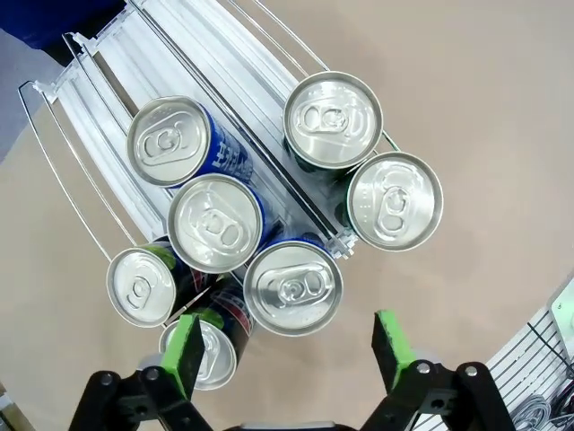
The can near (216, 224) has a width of 5.1 centimetres.
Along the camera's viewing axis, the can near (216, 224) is 16.5 centimetres out.
